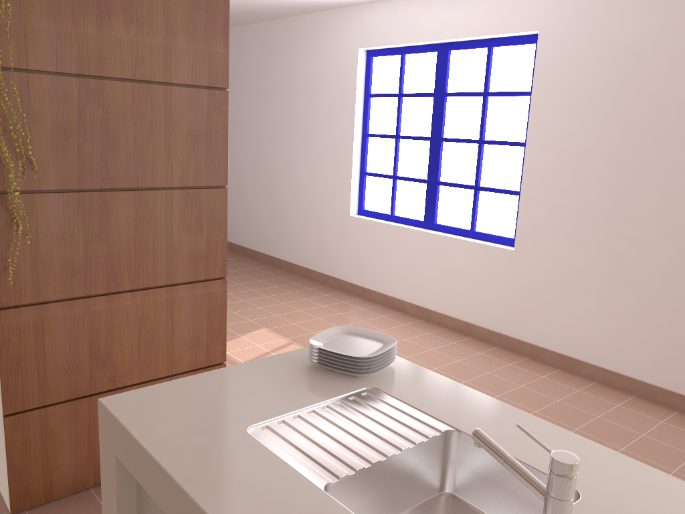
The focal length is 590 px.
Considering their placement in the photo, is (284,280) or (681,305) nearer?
(681,305)

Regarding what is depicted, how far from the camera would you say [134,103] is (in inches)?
87.0

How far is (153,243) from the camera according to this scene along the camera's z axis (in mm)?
2364

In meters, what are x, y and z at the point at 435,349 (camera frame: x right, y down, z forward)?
(0.65, 0.64, 4.14)

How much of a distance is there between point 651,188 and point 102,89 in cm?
290

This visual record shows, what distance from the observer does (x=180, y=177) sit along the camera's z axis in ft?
7.83

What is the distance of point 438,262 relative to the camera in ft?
15.1

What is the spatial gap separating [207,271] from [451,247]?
2.41 meters

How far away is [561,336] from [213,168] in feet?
8.48

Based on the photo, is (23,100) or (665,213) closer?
(23,100)

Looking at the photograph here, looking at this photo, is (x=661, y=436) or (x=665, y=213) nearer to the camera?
(x=661, y=436)

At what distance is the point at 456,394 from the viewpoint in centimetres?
156

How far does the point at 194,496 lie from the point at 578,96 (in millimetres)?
3391

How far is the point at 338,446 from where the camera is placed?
129 centimetres

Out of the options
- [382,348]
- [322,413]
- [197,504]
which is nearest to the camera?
[197,504]

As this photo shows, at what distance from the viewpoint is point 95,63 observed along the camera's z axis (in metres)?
2.09

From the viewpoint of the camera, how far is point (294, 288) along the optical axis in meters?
5.50

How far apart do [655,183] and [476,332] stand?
1.62 meters

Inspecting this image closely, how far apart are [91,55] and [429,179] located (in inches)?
121

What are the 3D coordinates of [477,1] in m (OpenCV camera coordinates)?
(0.94, -1.77, 4.11)

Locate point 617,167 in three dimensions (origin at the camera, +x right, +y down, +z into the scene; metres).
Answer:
(1.62, -0.53, 3.50)

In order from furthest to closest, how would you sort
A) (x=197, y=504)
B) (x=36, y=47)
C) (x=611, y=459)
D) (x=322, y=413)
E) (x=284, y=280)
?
1. (x=284, y=280)
2. (x=36, y=47)
3. (x=322, y=413)
4. (x=611, y=459)
5. (x=197, y=504)

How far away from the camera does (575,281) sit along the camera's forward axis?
377 centimetres
